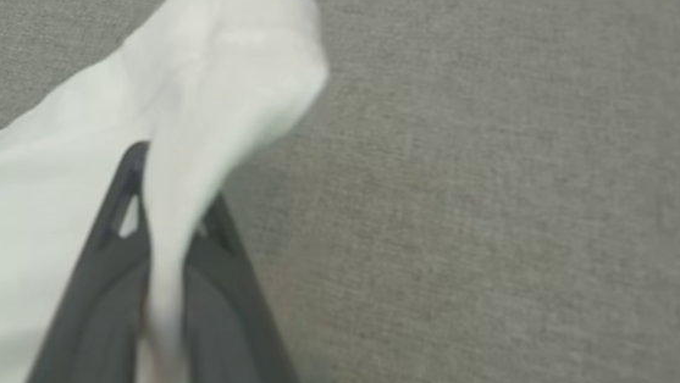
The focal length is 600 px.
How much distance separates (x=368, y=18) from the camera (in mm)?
221

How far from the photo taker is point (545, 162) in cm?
19.6

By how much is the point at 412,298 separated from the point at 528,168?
0.175ft

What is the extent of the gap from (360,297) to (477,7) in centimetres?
11.6

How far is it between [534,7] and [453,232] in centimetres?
9.4

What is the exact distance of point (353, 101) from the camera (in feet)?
0.664

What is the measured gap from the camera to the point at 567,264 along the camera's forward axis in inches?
7.18

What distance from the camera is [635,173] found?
196mm

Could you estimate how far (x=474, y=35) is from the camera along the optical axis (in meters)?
0.219

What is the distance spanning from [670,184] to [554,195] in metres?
0.031

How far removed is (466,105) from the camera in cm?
20.5

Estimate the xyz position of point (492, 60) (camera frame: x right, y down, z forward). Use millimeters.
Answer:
(49, -44, 215)

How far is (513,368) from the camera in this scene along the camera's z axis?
16.9 centimetres

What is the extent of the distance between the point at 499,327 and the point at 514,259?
0.020 meters

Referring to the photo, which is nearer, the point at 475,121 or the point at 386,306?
the point at 386,306

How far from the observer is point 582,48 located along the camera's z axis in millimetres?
219

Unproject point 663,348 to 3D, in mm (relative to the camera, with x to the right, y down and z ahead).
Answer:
(76, 37, 174)

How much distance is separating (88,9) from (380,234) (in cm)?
14.2

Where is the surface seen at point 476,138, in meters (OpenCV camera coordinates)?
(0.040, -0.017, 0.199)
